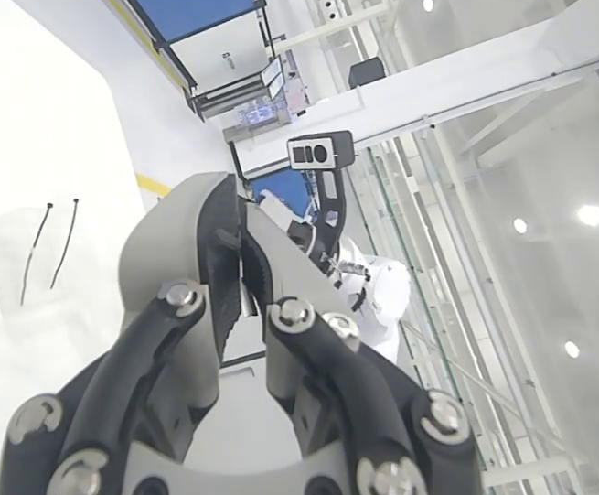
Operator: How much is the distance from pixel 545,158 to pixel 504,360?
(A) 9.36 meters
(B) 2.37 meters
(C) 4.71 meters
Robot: (B) 2.37 meters
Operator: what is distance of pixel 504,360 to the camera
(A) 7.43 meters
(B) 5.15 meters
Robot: (B) 5.15 meters
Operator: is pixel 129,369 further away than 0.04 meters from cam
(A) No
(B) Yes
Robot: (B) Yes
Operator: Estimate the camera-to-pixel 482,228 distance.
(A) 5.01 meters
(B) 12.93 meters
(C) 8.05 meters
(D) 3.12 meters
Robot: (A) 5.01 meters
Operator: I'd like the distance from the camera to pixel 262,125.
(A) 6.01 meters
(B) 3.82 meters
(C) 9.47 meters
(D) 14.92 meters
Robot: (B) 3.82 meters
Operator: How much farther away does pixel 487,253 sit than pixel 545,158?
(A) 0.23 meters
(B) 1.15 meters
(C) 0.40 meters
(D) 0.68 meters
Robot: (B) 1.15 meters
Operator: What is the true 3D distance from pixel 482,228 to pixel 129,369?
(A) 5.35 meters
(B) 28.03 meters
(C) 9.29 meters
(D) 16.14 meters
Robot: (A) 5.35 meters
